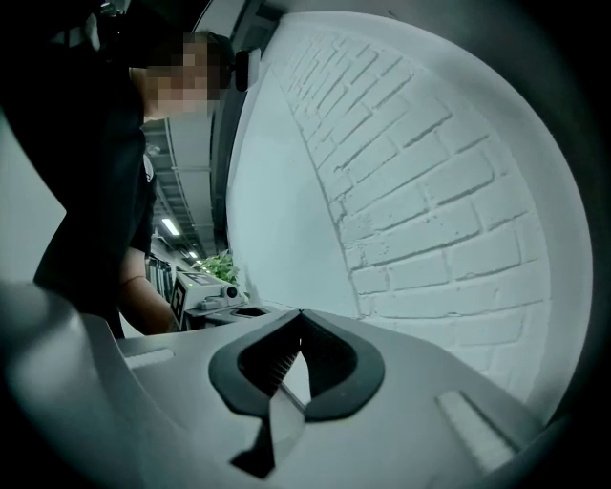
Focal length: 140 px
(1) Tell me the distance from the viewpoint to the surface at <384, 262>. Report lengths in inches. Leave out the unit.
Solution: 11.2
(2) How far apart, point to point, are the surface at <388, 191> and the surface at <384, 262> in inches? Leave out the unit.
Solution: 5.8
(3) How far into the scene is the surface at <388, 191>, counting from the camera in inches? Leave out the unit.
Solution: 10.2
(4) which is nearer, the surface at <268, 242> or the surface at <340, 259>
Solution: surface at <340, 259>
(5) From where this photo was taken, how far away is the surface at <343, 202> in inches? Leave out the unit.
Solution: 14.1
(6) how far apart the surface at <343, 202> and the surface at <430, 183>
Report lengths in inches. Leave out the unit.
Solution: 8.0
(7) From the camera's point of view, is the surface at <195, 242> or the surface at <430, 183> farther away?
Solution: surface at <195, 242>
